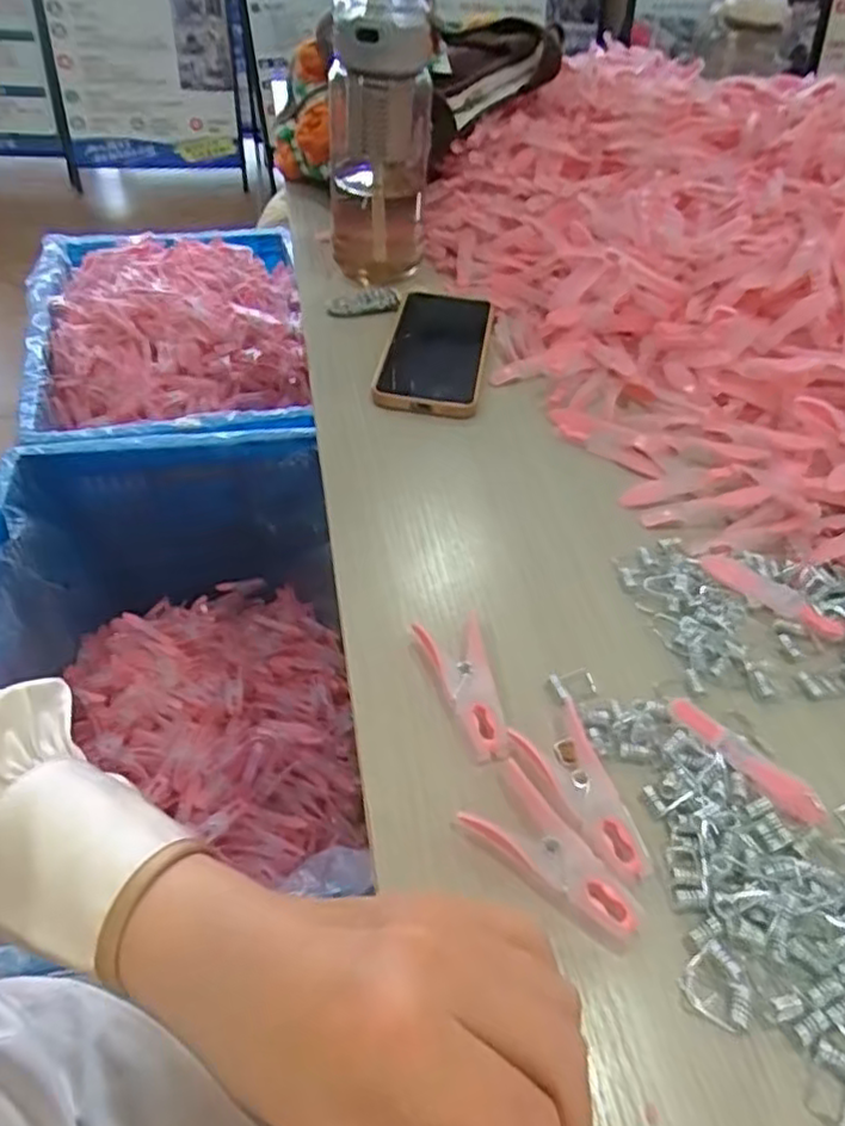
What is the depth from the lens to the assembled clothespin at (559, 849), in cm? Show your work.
Edge pixels: (460, 811), (623, 942)
True span across the view ~ 8.6 cm
Span in the image = sqrt((623 - 460)**2 + (942 - 811)**2) = 209 px
Focal length ~ 730 px
Distance from the camera = focal length * true span / span in the image = 730 * 8.6 / 209 = 30.0 cm
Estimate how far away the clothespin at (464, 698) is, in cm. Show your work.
Edge pixels: (465, 624), (503, 758)
True span across the view ~ 6.6 cm
Span in the image = sqrt((503 - 465)**2 + (758 - 624)**2) = 139 px
Distance from the camera = focal length * true span / span in the image = 730 * 6.6 / 139 = 34.7 cm
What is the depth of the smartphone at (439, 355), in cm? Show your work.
Edge pixels: (444, 294), (422, 413)
True span across the view ~ 9.4 cm
Span in the image = sqrt((444 - 422)**2 + (413 - 294)**2) = 121 px
Distance from the camera = focal length * true span / span in the image = 730 * 9.4 / 121 = 56.7 cm
